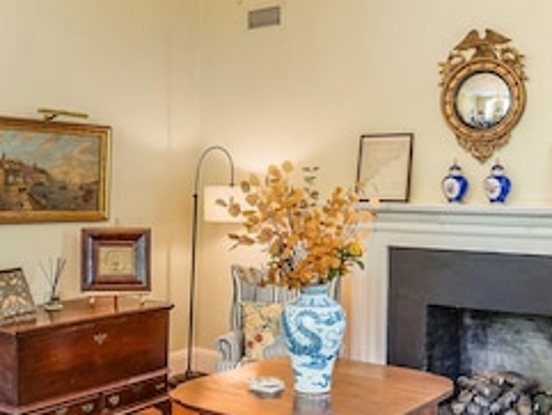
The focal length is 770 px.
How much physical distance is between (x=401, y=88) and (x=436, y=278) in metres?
1.31

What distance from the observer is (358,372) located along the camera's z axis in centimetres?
365

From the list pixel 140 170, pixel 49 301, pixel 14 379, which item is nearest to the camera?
pixel 14 379

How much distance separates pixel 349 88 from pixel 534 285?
1.86 metres

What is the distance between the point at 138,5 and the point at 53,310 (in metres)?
2.40

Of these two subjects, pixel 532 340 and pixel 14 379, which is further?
pixel 532 340

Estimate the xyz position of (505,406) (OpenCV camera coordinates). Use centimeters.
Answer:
(142, 125, 490)

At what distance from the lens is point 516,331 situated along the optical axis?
5122 mm

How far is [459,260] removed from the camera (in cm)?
503

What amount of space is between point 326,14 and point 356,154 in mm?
1053

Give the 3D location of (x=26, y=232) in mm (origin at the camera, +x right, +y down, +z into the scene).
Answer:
(-1636, 167, 4940)

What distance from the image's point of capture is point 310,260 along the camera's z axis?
3.25 metres

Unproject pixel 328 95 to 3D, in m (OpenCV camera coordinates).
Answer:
(0.37, -0.81, 5.68)

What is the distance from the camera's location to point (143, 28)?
5.79 metres

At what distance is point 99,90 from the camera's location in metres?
5.42

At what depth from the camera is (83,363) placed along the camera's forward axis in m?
4.52

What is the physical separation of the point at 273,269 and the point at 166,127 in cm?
297

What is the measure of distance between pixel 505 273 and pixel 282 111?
6.69ft

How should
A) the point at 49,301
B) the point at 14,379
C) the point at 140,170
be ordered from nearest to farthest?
1. the point at 14,379
2. the point at 49,301
3. the point at 140,170

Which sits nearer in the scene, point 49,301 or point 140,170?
point 49,301

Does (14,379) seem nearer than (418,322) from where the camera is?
Yes

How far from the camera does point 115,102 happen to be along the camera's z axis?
18.2 ft

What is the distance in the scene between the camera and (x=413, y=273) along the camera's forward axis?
519 centimetres
